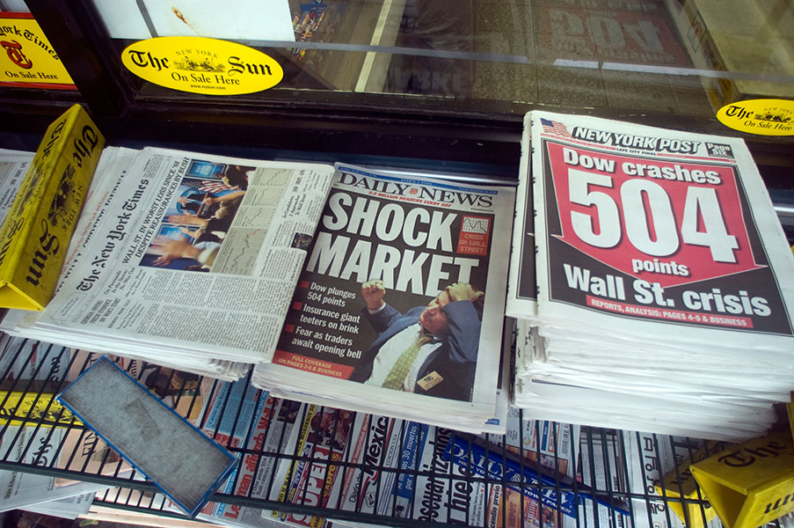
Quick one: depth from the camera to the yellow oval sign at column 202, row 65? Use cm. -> The depth is 106.2 centimetres.
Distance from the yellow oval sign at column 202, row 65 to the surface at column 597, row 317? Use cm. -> 74.4 centimetres
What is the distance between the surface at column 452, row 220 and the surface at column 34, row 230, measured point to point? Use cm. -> Looks like 63.1 centimetres.
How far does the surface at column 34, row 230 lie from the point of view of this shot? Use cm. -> I'd estimate 93.7 centimetres.
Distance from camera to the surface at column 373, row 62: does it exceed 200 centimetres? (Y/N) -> N.
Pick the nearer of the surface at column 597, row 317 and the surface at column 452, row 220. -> The surface at column 597, row 317 sits closer.
